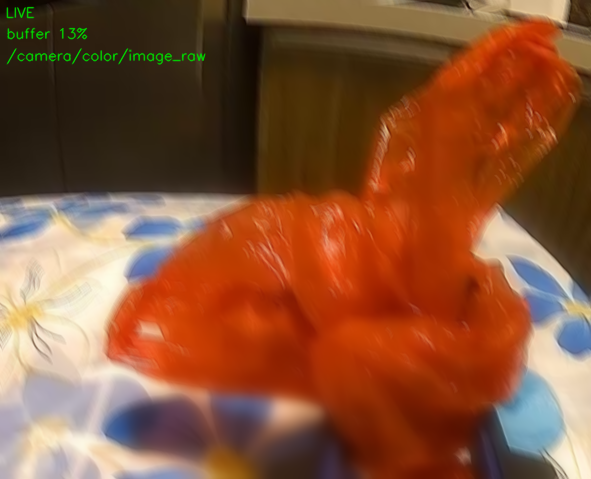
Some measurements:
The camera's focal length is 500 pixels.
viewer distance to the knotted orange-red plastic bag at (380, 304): 10 centimetres
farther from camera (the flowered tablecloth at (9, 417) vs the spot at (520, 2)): the spot at (520, 2)
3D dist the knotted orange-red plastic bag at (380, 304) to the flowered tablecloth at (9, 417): 17 centimetres
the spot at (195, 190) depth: 83 centimetres
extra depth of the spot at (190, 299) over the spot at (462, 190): 3 centimetres
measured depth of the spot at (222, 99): 80 centimetres
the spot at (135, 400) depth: 19 centimetres
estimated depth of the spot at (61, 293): 26 centimetres
